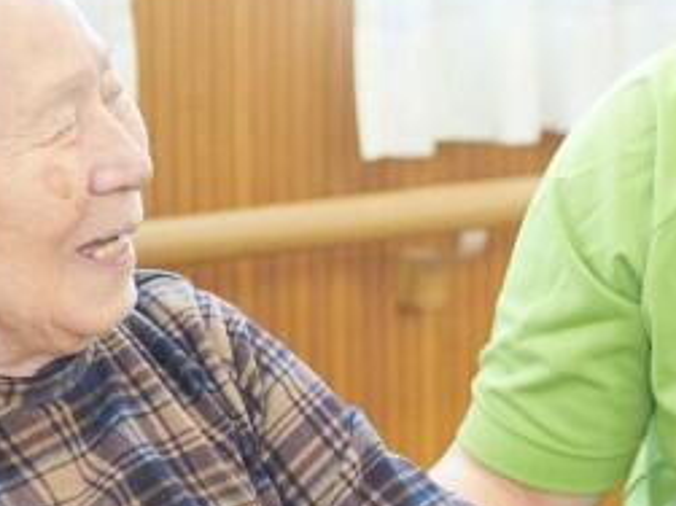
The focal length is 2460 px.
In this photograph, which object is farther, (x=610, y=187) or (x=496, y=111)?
(x=496, y=111)

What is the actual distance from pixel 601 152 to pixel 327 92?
0.75m

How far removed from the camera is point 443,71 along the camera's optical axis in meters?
2.52

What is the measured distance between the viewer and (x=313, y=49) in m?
2.51

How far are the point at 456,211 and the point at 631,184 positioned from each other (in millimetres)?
768

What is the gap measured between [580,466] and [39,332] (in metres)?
0.48

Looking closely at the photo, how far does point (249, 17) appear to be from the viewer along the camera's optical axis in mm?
2457

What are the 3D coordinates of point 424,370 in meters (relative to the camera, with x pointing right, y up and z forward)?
(0.09, -0.13, 2.68)

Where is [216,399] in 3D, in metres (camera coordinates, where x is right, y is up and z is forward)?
(-0.08, -0.10, 1.66)

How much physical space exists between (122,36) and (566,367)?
25.3 inches

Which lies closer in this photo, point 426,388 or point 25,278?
point 25,278

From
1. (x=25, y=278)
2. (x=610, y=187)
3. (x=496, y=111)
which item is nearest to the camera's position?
(x=25, y=278)

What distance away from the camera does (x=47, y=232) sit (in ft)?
5.04

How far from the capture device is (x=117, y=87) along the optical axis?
63.3 inches

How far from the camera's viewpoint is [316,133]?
2.53 m

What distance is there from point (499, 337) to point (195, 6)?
26.9 inches

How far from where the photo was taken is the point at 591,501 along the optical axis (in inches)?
73.4

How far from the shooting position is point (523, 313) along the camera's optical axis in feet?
6.05

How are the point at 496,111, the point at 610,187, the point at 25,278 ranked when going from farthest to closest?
the point at 496,111 > the point at 610,187 > the point at 25,278

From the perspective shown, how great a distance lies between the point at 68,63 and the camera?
155cm

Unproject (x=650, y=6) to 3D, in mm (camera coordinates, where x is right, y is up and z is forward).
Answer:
(338, 267, 2657)

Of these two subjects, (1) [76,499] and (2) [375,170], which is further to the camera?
(2) [375,170]

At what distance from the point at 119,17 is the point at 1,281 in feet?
2.47
